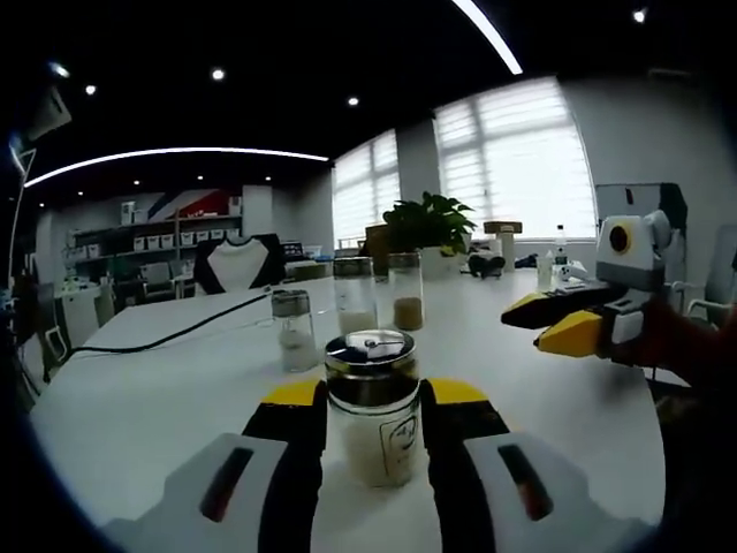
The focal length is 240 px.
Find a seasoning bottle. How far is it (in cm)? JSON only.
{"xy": [405, 275], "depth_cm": 38.0}
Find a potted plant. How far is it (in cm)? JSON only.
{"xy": [433, 225], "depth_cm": 94.7}
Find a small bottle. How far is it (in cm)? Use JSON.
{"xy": [290, 304], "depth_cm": 25.5}
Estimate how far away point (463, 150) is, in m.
2.412
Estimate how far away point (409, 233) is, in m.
0.986
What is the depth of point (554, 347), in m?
0.110
